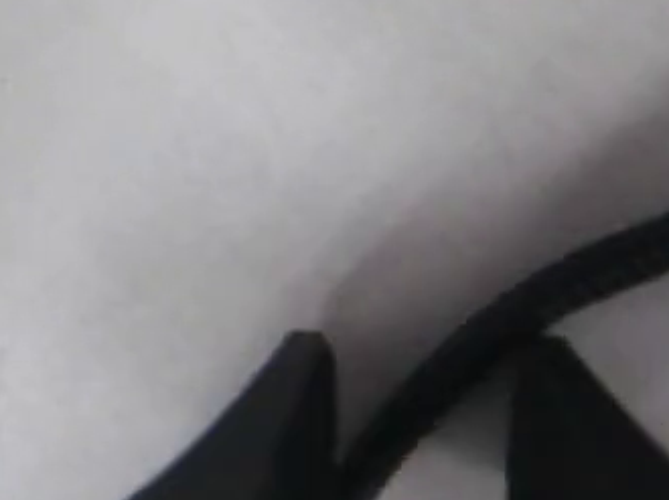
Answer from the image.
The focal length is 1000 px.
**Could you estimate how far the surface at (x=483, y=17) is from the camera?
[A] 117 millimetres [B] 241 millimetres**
A

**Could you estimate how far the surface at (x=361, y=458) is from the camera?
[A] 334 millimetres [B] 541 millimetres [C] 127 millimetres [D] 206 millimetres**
C

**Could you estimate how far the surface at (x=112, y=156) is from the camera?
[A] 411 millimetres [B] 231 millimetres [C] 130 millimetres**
C

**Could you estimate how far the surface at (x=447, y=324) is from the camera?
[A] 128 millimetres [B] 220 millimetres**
A

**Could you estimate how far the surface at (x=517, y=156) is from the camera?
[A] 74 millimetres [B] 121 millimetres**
B

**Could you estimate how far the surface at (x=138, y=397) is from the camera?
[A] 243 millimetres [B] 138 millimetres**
B

